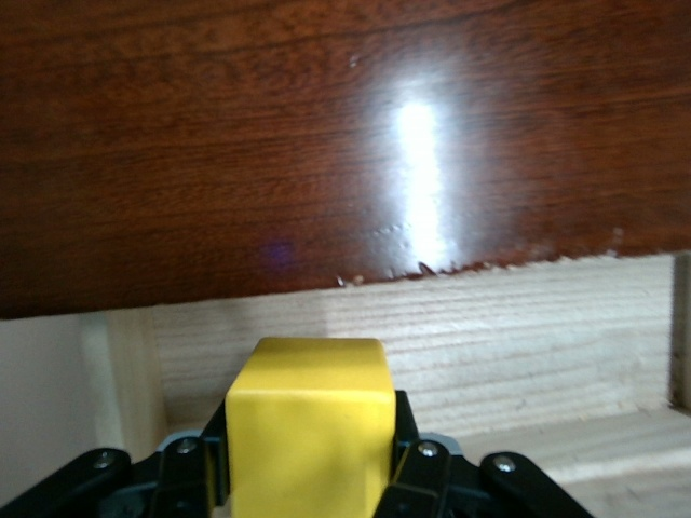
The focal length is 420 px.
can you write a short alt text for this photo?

a yellow block between black gripper fingers, below a glossy dark wooden panel.

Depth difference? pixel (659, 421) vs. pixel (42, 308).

12.5 centimeters

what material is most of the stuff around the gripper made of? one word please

wood

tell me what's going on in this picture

a black gripper is around a yellow block in front of pale wood, with a shiny reddish-brown wooden surface across the top.

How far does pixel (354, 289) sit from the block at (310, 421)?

10.9 centimeters

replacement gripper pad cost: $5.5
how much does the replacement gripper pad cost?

the replacement gripper pad costs $5.5.

